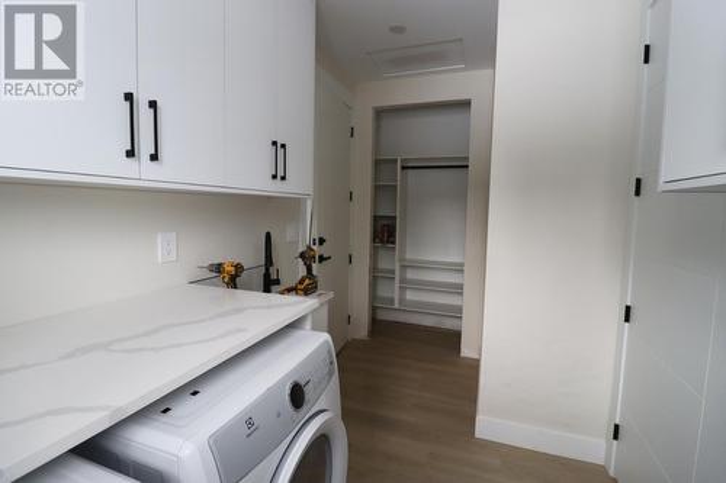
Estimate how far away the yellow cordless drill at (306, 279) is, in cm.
170.1
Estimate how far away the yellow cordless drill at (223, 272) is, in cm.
148.9
